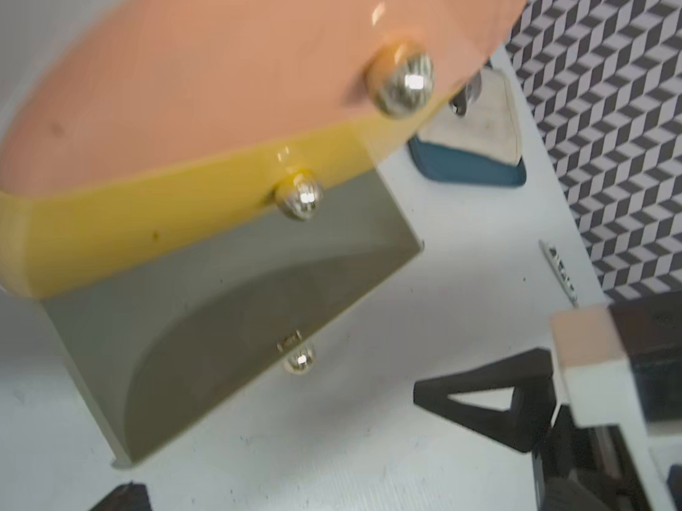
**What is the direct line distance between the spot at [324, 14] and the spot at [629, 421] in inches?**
6.1 inches

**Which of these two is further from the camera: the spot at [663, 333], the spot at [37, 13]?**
the spot at [663, 333]

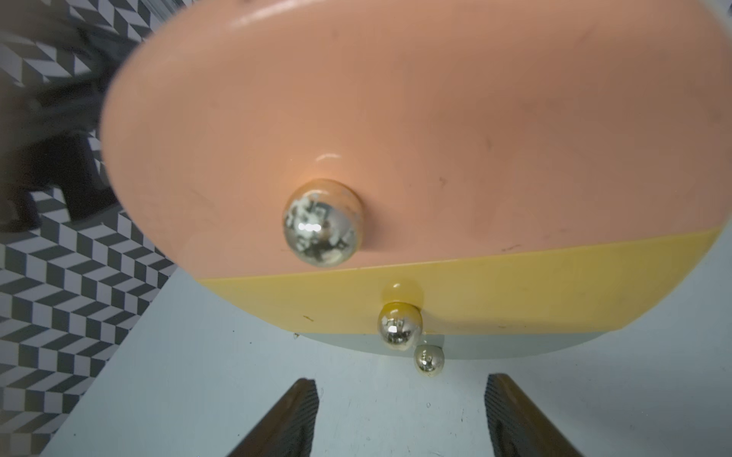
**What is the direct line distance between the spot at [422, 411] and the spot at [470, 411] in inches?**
1.5 inches

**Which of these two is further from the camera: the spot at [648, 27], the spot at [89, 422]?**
the spot at [89, 422]

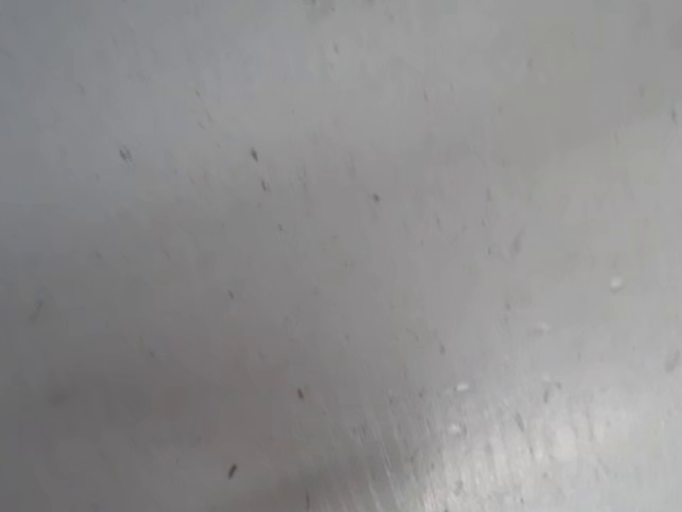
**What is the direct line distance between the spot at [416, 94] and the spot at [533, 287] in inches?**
1.8 inches

